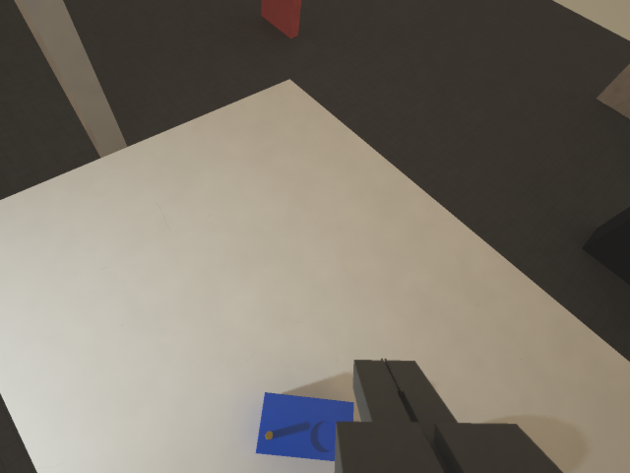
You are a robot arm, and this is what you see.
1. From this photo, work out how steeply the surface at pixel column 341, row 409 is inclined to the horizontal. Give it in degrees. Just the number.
0
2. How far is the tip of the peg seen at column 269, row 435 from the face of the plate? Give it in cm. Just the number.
2
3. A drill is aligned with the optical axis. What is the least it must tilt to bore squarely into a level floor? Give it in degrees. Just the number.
32
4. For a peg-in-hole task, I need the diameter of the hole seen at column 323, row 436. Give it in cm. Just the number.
3
